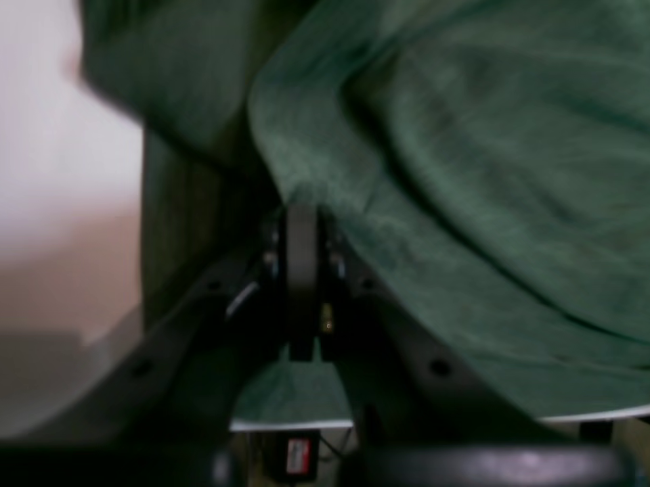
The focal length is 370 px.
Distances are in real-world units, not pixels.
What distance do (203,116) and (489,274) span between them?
0.143 meters

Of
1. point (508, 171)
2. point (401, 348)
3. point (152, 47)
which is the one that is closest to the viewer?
point (401, 348)

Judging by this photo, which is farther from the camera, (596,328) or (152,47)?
(596,328)

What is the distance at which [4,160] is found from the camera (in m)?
0.128

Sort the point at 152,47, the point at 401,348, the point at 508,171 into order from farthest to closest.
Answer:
the point at 508,171 → the point at 152,47 → the point at 401,348

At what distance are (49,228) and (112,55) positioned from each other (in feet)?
0.228

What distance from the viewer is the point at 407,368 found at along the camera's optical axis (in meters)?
0.063

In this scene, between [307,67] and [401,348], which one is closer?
[401,348]

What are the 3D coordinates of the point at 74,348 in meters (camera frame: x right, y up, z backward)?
(-0.100, -0.042, -0.138)

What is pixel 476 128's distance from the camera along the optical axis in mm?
169

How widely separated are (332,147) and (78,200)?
0.102 m

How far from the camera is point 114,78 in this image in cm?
12.9

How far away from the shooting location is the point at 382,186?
6.28 inches

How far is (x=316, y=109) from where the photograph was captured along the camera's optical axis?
0.147 meters

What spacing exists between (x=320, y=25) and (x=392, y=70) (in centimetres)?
3.4

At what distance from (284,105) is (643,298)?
0.208 metres

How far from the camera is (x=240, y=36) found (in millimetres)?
131

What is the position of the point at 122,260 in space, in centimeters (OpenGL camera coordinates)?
(-8.2, -0.7, -14.1)

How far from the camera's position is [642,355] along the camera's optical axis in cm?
20.7

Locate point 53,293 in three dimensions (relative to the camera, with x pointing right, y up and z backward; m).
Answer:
(-0.107, -0.020, -0.135)

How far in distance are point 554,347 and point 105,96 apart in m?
0.233

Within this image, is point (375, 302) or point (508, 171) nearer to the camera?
point (375, 302)

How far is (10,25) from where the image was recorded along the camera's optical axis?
126mm
